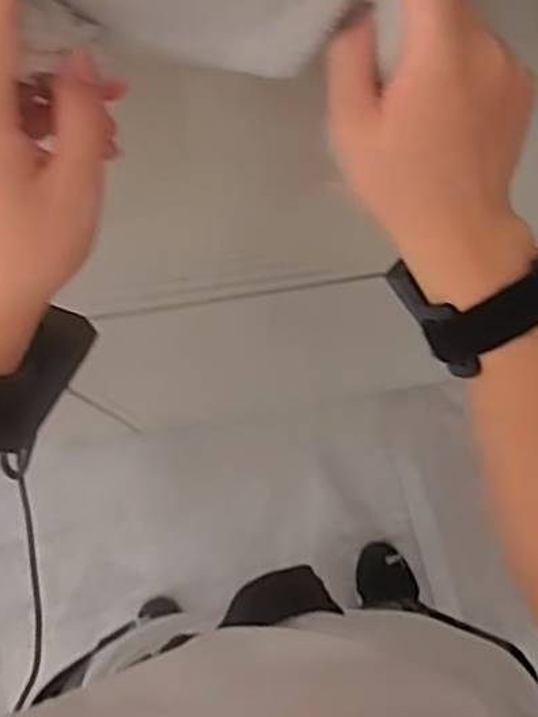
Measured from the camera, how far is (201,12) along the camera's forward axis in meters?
0.329

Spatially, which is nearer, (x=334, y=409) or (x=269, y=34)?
(x=269, y=34)

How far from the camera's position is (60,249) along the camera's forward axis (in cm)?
33.4

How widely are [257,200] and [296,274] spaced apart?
0.082 meters

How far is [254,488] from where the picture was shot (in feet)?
5.016

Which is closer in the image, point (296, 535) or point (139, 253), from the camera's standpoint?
point (139, 253)

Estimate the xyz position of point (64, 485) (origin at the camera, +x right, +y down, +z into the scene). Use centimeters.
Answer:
(-35.3, 21.6, 147.4)

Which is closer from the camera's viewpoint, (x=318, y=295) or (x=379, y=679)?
(x=379, y=679)

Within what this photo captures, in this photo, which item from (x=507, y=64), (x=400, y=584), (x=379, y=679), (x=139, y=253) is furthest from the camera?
(x=400, y=584)

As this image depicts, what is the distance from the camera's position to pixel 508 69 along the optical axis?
0.318 meters

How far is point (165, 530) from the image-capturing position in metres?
1.512

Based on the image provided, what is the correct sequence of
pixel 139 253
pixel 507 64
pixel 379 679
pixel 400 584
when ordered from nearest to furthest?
1. pixel 507 64
2. pixel 379 679
3. pixel 139 253
4. pixel 400 584

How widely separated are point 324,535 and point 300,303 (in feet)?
1.377

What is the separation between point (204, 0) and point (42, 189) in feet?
0.328

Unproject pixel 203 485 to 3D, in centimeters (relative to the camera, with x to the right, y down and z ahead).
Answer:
(-11.8, 22.6, 152.3)

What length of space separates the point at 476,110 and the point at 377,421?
3.986ft

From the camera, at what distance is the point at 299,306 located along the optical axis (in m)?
1.504

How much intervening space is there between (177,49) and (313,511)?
1247 millimetres

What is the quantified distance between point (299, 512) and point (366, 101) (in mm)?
1245

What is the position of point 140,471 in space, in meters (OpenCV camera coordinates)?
(-0.228, 0.199, 1.509)

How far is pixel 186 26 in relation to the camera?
335mm

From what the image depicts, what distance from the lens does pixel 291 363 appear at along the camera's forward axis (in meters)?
1.521

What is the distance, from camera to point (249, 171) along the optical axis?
0.790 meters
